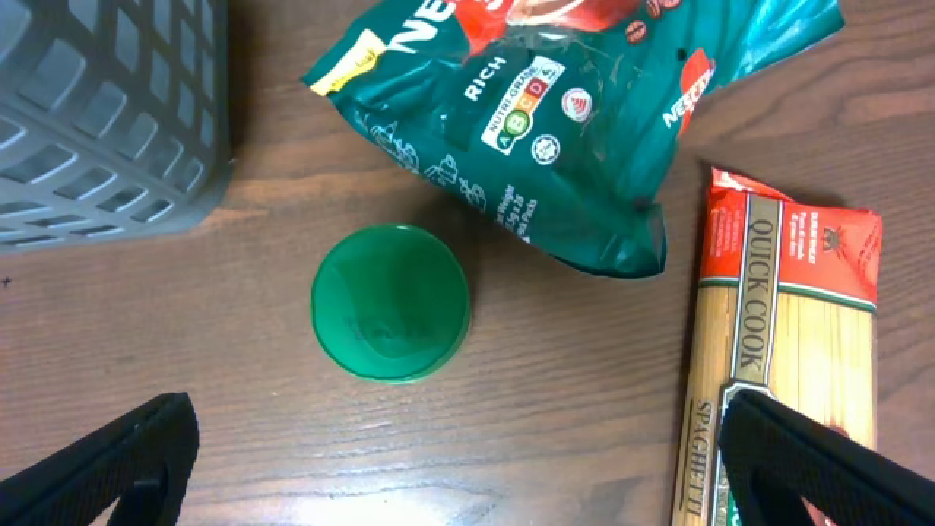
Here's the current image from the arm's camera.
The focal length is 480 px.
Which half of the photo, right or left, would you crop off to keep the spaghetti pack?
Left.
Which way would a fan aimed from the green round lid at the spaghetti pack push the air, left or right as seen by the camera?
Right.
